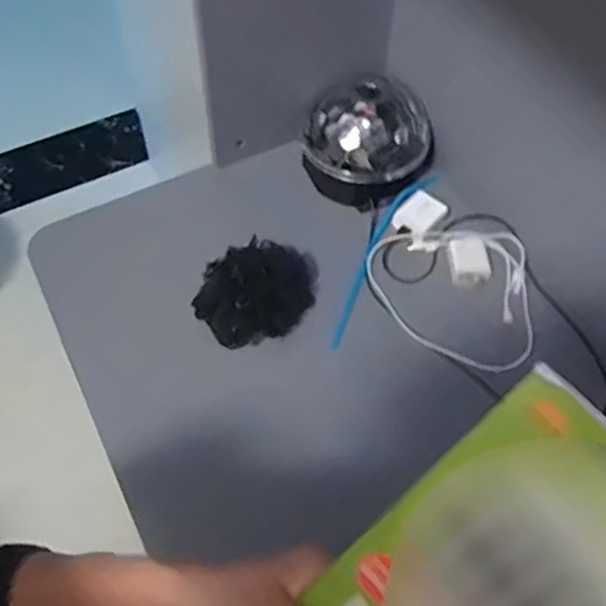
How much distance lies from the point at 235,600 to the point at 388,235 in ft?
1.755

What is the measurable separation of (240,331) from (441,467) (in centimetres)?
41.6

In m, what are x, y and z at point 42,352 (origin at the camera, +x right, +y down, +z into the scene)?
(-0.644, 0.123, 1.588)

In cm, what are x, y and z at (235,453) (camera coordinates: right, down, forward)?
(-7.0, 15.4, 66.7)

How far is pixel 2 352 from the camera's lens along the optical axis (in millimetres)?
1557

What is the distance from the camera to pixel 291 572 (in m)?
0.340

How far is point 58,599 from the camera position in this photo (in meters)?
0.355

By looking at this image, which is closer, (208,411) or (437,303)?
(208,411)

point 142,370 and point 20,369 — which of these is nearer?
point 142,370

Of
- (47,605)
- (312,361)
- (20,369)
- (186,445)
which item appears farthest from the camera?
(20,369)

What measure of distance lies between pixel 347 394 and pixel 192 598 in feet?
1.243

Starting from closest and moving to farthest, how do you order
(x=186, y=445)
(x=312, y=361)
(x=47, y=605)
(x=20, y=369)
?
1. (x=47, y=605)
2. (x=186, y=445)
3. (x=312, y=361)
4. (x=20, y=369)

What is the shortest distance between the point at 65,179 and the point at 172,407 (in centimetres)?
132.2

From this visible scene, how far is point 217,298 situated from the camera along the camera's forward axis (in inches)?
28.16

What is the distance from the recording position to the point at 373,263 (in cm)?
78.4

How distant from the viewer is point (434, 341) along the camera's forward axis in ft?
2.398

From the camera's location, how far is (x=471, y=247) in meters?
0.791

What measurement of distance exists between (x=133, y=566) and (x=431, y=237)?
21.83 inches

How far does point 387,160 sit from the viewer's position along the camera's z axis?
30.34 inches

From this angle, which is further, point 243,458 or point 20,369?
point 20,369

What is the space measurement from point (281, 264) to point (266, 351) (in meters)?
0.101

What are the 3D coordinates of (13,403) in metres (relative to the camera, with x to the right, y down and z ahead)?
(-0.702, 0.244, 1.558)

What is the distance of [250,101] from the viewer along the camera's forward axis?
32.79 inches
